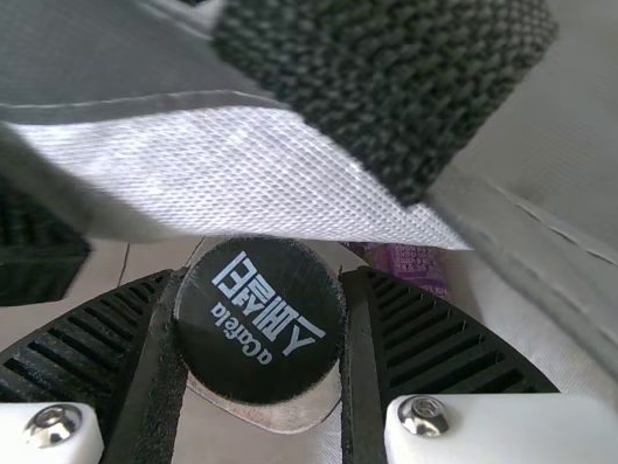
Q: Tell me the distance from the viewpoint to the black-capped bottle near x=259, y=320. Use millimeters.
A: Around 95 millimeters.
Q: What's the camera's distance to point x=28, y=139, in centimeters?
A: Looks like 8.0 centimeters.
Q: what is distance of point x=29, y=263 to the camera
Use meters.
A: I'd say 0.076 meters.
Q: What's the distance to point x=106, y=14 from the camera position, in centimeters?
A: Approximately 6.7 centimeters.
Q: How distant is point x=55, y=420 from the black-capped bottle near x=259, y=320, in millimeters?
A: Best guess: 43 millimeters.
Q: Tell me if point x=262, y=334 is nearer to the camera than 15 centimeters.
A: yes
